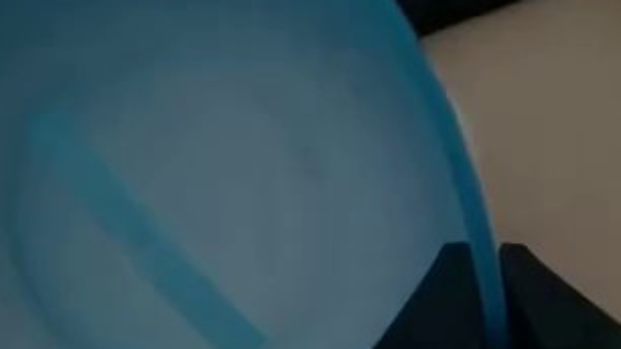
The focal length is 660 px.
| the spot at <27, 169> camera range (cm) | 17 |
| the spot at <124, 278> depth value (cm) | 16 |
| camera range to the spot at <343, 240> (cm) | 14 |
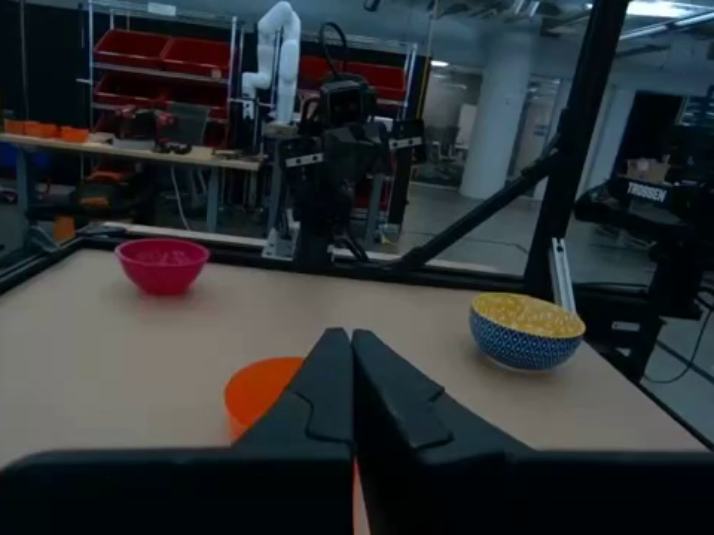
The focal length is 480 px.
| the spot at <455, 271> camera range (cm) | 86 |
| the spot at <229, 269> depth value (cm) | 75 |
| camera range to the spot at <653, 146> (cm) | 491 |
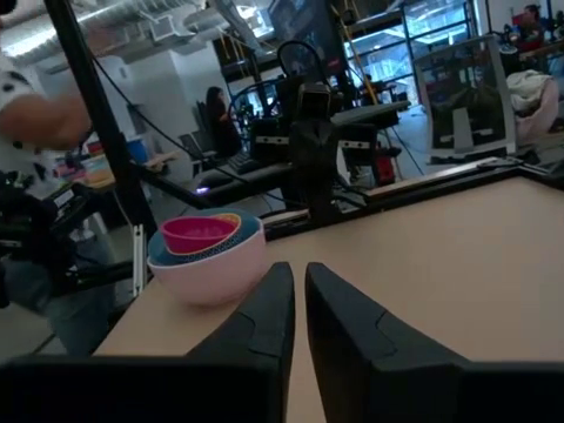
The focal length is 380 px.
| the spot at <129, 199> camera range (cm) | 73 |
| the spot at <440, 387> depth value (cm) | 4 |
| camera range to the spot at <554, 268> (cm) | 41 |
